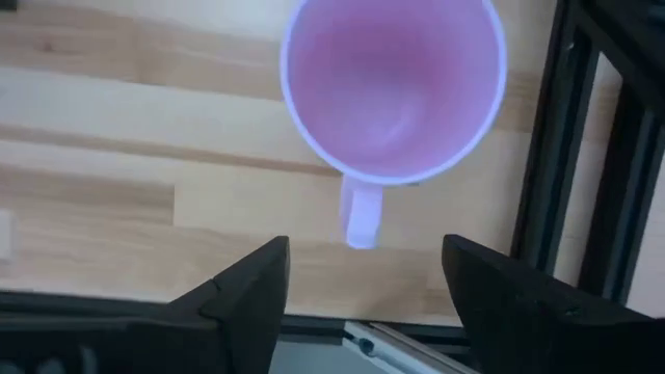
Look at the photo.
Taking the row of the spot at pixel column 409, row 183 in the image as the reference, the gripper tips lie below it.
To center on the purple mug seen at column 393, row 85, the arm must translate right.
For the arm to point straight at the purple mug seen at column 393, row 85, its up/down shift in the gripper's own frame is 0.042 metres up.
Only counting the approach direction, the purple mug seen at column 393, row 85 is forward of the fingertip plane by 0.126 metres.
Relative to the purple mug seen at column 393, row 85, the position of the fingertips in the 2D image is lower.
